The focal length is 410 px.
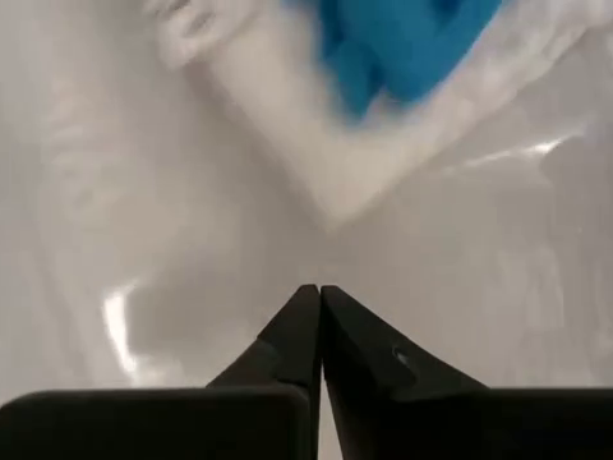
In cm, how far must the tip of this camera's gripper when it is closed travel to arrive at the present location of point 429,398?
6.3

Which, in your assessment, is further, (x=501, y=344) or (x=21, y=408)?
(x=501, y=344)

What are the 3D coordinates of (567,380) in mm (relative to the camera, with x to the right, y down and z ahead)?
(164, 95, 269)

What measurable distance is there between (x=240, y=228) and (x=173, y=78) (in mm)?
95

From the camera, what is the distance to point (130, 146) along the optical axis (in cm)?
22.5

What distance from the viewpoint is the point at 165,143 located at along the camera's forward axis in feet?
0.754

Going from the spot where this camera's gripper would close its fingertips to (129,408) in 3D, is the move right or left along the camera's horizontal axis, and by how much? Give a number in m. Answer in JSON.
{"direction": "left", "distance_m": 0.018}

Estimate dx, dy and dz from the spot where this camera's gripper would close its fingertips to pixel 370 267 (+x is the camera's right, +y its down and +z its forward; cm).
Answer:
(3.5, 0.2, 13.9)

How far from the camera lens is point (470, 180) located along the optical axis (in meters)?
0.269

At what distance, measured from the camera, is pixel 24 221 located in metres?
0.208

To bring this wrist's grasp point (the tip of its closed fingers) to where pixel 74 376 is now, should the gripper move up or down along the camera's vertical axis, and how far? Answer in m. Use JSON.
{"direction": "down", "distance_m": 0.055}

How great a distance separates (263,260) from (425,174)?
11.5 centimetres

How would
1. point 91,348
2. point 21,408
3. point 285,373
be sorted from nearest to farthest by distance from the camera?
point 21,408
point 285,373
point 91,348

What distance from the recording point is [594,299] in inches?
11.02

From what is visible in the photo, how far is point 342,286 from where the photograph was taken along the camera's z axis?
243 mm

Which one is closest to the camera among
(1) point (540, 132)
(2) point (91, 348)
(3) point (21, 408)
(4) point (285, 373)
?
(3) point (21, 408)

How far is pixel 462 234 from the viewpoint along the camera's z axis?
0.264m

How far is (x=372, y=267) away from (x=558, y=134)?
161 millimetres

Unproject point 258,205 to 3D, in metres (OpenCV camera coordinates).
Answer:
(-0.028, -0.014, 0.238)

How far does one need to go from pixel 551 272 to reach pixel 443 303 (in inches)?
3.09

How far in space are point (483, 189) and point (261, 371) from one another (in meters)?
0.244

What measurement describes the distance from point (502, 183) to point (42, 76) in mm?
283

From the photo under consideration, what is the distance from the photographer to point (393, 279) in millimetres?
251

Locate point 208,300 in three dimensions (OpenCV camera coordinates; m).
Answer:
(-0.054, 0.039, 0.225)

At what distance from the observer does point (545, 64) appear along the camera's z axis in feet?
0.959

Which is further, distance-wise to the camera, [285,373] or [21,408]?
[285,373]
